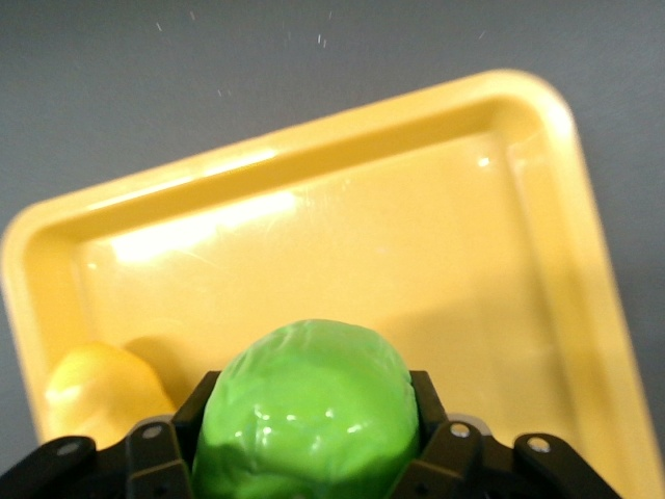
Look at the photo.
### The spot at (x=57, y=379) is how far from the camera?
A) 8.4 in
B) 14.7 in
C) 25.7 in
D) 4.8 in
A

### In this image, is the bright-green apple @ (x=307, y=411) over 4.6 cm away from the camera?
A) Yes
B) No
A

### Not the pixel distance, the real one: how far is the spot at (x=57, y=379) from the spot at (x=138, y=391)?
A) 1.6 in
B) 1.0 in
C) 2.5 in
A

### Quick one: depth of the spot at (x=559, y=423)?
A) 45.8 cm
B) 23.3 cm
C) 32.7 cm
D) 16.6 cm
B

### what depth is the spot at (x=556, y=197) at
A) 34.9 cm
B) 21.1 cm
B

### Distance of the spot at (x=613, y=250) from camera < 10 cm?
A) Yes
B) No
B

